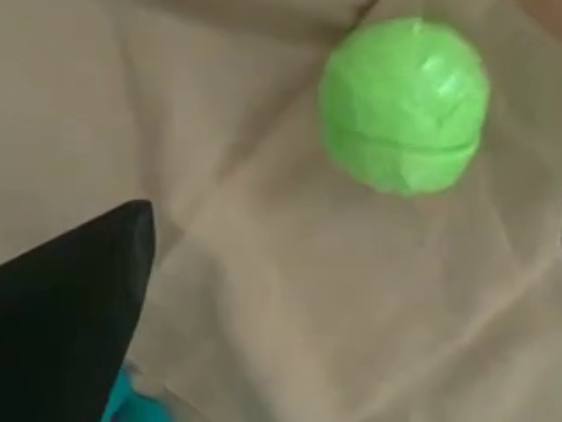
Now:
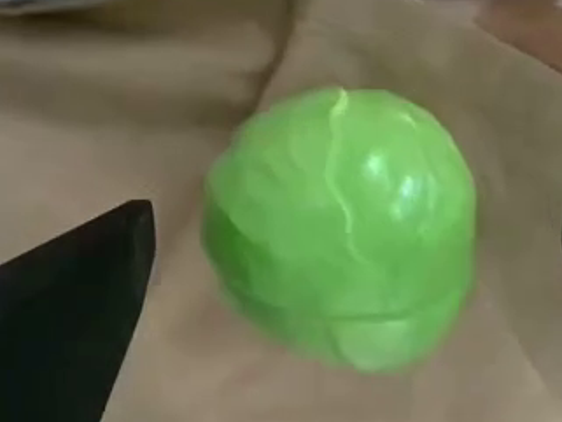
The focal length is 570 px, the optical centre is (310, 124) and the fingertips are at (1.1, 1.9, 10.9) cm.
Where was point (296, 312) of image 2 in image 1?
[380, 139]
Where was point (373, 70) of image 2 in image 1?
[435, 15]
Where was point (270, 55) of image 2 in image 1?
out of view
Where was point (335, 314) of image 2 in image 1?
[403, 143]
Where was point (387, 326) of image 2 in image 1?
[430, 159]
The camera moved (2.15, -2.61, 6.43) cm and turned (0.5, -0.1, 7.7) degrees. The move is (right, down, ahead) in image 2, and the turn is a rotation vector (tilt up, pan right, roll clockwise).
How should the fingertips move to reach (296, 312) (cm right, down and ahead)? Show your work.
In image 1: (380, 139)
Lens distortion: small
With the camera's turn undone = (380, 139) rotated by (-0.5, 0.1, -7.7) degrees = (383, 134)
Shift in y = 134 - 312 = -178 px
Pixels from centre = 134 - 124 = 10 px
Depth = (focal length × move down - pixels from centre × move ahead) / shift = (570 × (-2.61) - 10 × 6.43) / (-178) = (-1487.7 - 64.3) / (-178) = -1552 / (-178) = 8.7 cm
Right of the camera = (x - centre x) × depth / focal length = (296 - 310) × 8.7 / 570 = -0.2 cm
Down from the camera = (y - centre y) × depth / focal length = (312 - 124) × 8.7 / 570 = 2.9 cm
Offset = (right, down, depth) - fingertips = (-0.2, 2.9, 8.7) - (1.1, 1.9, 10.9) = (-1.3, 1.0, -2.2) cm
Between the fingers? yes
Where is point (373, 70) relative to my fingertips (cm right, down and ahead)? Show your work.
In image 1: (435, 15)
Lens distortion: small
With the camera's turn undone = (435, 15) rotated by (-0.5, 0.1, -7.7) degrees = (420, 4)
Shift in y = 4 - 70 = -66 px
Pixels from centre = 4 - 124 = -120 px
Depth = (focal length × move down - pixels from centre × move ahead) / shift = (570 × (-2.61) - (-120) × 6.43) / (-66) = (-1487.7 - (-771.6)) / (-66) = -716.1 / (-66) = 10.8 cm
Right of the camera = (x - centre x) × depth / focal length = (373 - 310) × 10.8 / 570 = 1.2 cm
Down from the camera = (y - centre y) × depth / focal length = (70 - 124) × 10.8 / 570 = -1.0 cm
Offset = (right, down, depth) - fingertips = (1.2, -1.0, 10.8) - (1.1, 1.9, 10.9) = (0.1, -2.9, -0.1) cm
Between the fingers? no
